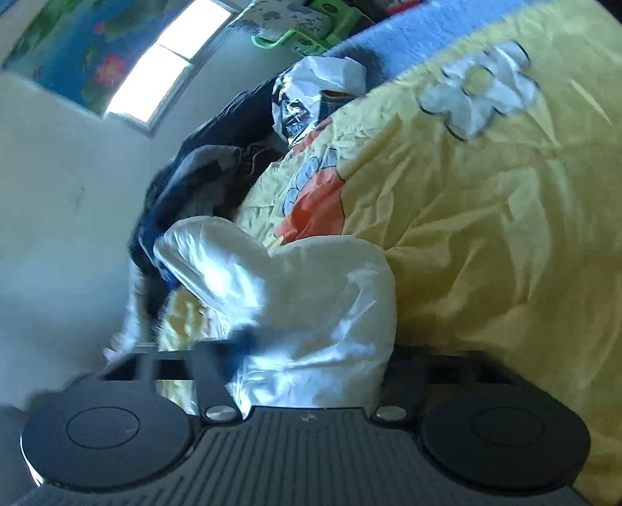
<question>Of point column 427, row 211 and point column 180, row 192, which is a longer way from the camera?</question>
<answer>point column 180, row 192</answer>
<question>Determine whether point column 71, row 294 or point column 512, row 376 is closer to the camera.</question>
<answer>point column 512, row 376</answer>
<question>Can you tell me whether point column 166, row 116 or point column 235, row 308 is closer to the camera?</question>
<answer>point column 235, row 308</answer>
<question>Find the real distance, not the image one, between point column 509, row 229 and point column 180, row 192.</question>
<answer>~44.1 cm</answer>
